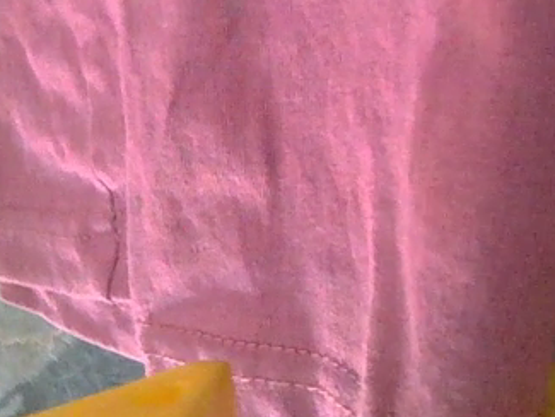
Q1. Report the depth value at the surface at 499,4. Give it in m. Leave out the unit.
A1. 0.066

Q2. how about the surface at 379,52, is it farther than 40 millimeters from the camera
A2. Yes.

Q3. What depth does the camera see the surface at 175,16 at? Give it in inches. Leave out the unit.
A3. 4.7

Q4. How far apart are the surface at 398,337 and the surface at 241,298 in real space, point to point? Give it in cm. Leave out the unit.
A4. 4.8

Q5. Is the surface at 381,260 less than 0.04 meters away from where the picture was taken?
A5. No.

